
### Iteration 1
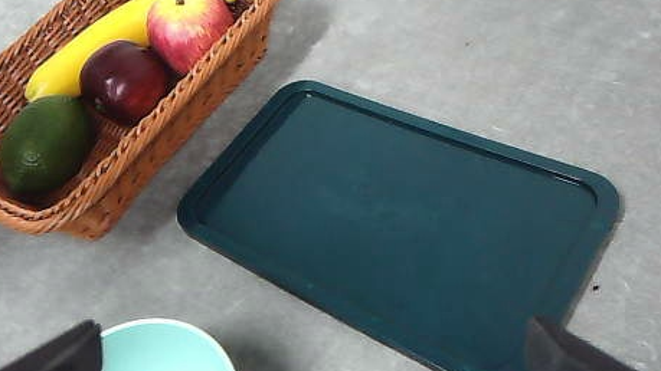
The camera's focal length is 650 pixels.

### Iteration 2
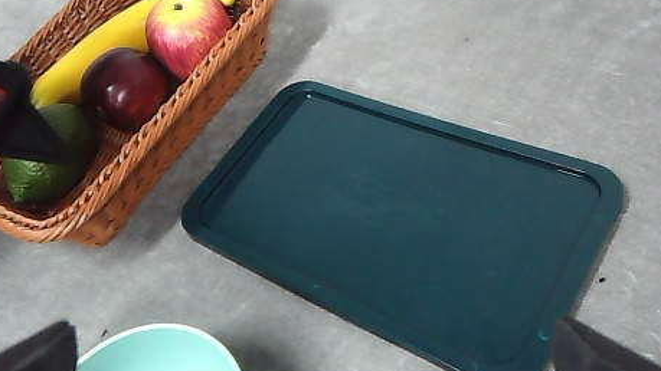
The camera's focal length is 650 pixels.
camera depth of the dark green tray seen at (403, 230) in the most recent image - 17 inches
